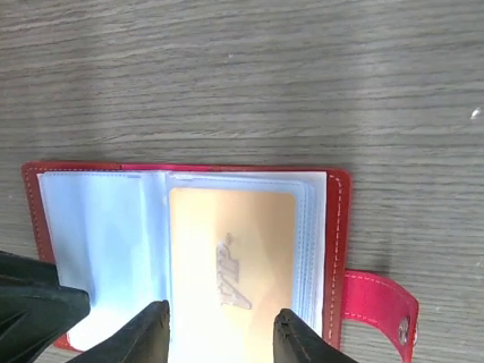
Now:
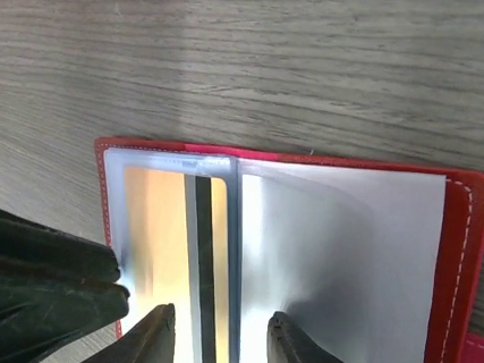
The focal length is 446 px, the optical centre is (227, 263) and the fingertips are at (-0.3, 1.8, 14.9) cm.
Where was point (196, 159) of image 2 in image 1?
[124, 177]
